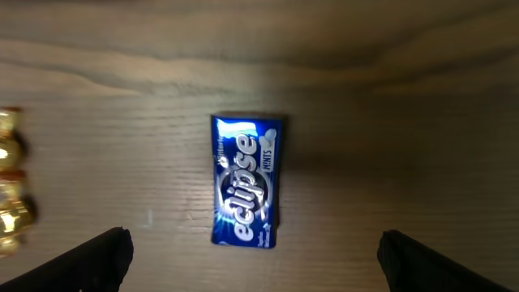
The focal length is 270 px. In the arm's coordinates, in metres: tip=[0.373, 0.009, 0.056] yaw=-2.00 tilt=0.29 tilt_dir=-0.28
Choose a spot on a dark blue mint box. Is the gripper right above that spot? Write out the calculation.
Dark blue mint box: at (246, 137)
Spot straight below the gripper: (263, 186)
Gap right in the picture ≈ -0.010 m
Gap up in the picture ≈ 0.027 m
Picture right, in the arm's axes = (cos(yaw), sin(yaw)) = (cos(-2.00), sin(-2.00)) = (-0.416, -0.909)
Picture up, in the arm's axes = (-sin(yaw), cos(yaw)) = (0.909, -0.416)
Move = gap right × picture right + gap up × picture up = -0.010 × (-0.416, -0.909) + 0.027 × (0.909, -0.416) = (0.029, -0.002) m
Goal = tip + move = (0.373, 0.009) + (0.029, -0.002) = (0.402, 0.007) m
Distance to move = √(0.029² + (-0.002)²) = 0.029 m
Lined up (within 0.02 m)? 0.029 ≥ 0.02, so no
